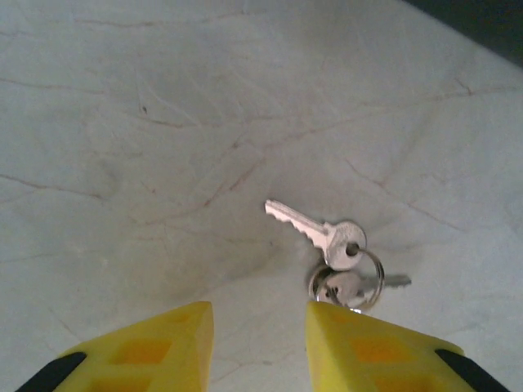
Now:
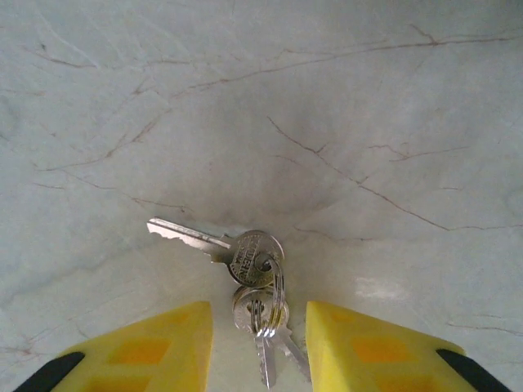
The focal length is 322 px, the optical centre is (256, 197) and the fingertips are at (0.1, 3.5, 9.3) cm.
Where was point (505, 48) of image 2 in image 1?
[516, 94]
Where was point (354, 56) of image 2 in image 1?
[413, 106]
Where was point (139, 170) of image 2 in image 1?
[234, 214]
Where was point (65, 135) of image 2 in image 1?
[165, 190]
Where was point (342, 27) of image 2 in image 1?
[406, 82]
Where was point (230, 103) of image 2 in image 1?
[316, 150]
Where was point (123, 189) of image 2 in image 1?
[219, 233]
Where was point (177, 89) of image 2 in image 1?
[271, 141]
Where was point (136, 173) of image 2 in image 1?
[231, 217]
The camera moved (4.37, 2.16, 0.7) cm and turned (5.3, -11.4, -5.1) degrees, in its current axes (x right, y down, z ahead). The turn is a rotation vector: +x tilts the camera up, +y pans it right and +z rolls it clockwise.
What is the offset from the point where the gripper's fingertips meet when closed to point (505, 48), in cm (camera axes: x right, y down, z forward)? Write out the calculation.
Same point in image 1: (516, 94)
Lens distortion: small
With the camera's turn undone = (516, 94) rotated by (-5.3, 11.4, 5.1) degrees = (644, 138)
Disparity in x = 644 - 505 = 139 px
Pixels from centre = 644 - 256 = 388 px
Depth = (focal length * move right - pixels from centre * move ahead) / disparity = (322 * 4.37 - 388 * 0.7) / 139 = (1407.14 - 271.6) / 139 = 1135.54 / 139 = 8.2 cm
Right of the camera = (x - centre x) * depth / focal length = (505 - 256) * 8.2 / 322 = 6.3 cm
Down from the camera = (y - centre y) * depth / focal length = (48 - 197) * 8.2 / 322 = -3.8 cm
From the fingertips = (right, down, depth) - fingertips = (6.3, -3.8, 8.2) - (0.1, 3.5, 9.3) = (6.2, -7.3, -1.1) cm
Between the fingers? no
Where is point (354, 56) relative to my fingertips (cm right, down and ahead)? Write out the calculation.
Same point in image 1: (413, 106)
Lens distortion: small
With the camera's turn undone = (413, 106) rotated by (-5.3, 11.4, 5.1) degrees = (505, 147)
Disparity in x = 505 - 354 = 151 px
Pixels from centre = 505 - 256 = 249 px
Depth = (focal length * move right - pixels from centre * move ahead) / disparity = (322 * 4.37 - 249 * 0.7) / 151 = (1407.14 - 174.3) / 151 = 1232.84 / 151 = 8.2 cm
Right of the camera = (x - centre x) * depth / focal length = (354 - 256) * 8.2 / 322 = 2.5 cm
Down from the camera = (y - centre y) * depth / focal length = (56 - 197) * 8.2 / 322 = -3.6 cm
From the fingertips = (right, down, depth) - fingertips = (2.5, -3.6, 8.2) - (0.1, 3.5, 9.3) = (2.4, -7.1, -1.1) cm
Between the fingers? no
